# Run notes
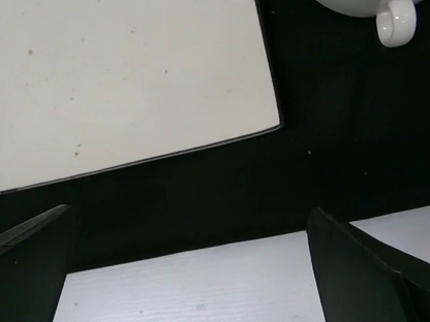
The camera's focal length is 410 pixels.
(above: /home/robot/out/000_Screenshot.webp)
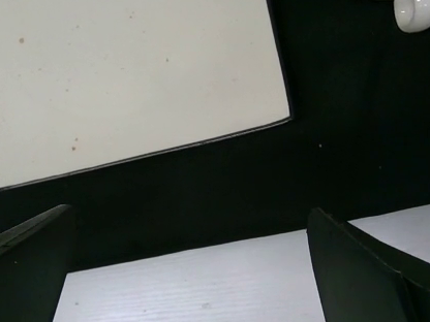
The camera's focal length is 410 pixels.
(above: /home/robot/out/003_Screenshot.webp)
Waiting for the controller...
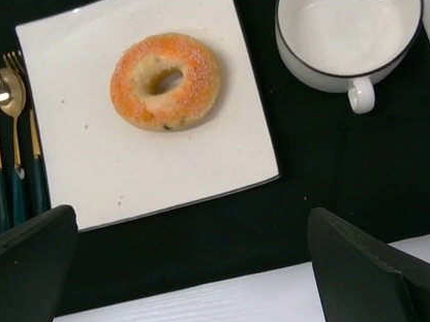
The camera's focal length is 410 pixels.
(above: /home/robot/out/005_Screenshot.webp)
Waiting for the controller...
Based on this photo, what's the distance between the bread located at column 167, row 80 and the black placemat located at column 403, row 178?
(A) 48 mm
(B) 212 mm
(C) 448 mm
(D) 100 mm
B
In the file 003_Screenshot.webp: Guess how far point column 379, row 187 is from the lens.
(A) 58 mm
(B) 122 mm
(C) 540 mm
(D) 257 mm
D
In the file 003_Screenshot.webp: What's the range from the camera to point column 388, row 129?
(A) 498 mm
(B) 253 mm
B
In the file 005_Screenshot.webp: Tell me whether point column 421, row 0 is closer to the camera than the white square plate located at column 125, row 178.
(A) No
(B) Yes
B
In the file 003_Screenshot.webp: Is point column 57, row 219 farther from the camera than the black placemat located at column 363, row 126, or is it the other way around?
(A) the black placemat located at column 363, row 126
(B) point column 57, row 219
A
